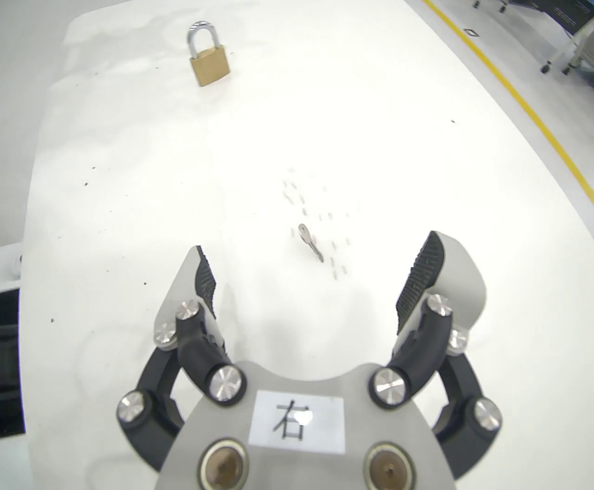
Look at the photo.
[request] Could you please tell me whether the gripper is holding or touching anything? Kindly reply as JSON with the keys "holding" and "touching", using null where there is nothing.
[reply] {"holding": null, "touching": null}
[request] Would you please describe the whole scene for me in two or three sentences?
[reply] An open two-fingered gripper reaches over a white work surface with scattered dark specks and marks. A small silvery, key-like object lies between and beyond the fingers, and a brass-coloured padlock is farther away towards the upper left. Beyond the surface, a yellow line runs across the pale floor, with some dark wheeled equipment in the top right corner.
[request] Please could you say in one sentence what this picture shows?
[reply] It shows an open robotic gripper above a white surface with a padlock and a small silvery, key-like object on it.
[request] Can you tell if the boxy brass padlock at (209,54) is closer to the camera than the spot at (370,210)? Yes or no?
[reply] no
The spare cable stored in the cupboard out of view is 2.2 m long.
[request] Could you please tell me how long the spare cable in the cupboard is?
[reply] The spare cable is 2.2 m long.
